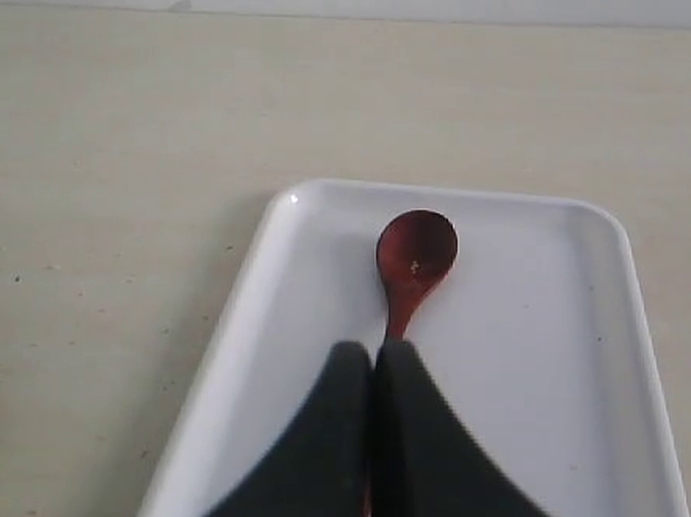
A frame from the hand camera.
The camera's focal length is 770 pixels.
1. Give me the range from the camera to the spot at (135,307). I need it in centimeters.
Along the camera's viewing axis, the spot at (135,307) is 38.5 centimeters out.
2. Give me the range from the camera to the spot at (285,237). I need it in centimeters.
Along the camera's viewing axis, the spot at (285,237) is 41.9 centimeters out.
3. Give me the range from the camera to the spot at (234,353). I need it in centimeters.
Along the camera's viewing axis, the spot at (234,353) is 35.8 centimeters out.
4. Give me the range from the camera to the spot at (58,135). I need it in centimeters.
Along the camera's viewing axis, the spot at (58,135) is 50.6 centimeters out.
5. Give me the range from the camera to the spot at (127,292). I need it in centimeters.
Along the camera's viewing axis, the spot at (127,292) is 39.4 centimeters out.
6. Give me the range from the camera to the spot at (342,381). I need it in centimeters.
Along the camera's viewing axis, the spot at (342,381) is 10.0 centimeters out.
